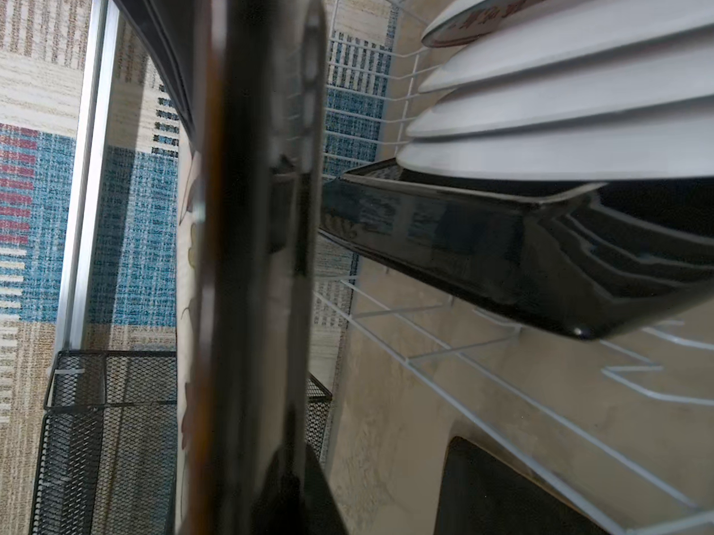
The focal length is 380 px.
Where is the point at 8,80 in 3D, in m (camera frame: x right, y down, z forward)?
(-0.385, -0.196, 0.336)

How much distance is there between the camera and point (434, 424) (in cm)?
43.5

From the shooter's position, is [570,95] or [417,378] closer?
[570,95]

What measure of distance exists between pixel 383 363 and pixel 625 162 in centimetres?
40.0

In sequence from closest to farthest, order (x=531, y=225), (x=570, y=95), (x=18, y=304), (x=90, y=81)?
(x=531, y=225)
(x=570, y=95)
(x=90, y=81)
(x=18, y=304)

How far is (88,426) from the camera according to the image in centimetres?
30.4

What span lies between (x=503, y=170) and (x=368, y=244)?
0.189ft

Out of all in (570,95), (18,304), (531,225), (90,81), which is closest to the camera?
(531,225)

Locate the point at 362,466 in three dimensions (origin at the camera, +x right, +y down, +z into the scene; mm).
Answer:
(0, 243, 528)

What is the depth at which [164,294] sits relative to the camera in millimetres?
474

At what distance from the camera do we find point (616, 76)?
5.81 inches

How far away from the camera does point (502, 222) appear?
138 millimetres

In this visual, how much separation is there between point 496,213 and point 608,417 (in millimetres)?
235

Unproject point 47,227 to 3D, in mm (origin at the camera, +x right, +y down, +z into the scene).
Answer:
(-368, -44, 381)

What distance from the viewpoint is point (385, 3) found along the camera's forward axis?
0.573 meters

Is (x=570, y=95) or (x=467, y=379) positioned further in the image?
(x=467, y=379)

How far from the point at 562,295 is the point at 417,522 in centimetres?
41.2

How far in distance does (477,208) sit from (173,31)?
114mm

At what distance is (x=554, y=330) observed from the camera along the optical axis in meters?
0.109

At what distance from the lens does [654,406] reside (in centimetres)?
29.3

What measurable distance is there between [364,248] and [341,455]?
1.566 ft

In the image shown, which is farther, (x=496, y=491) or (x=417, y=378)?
(x=417, y=378)

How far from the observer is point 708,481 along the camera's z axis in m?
0.272
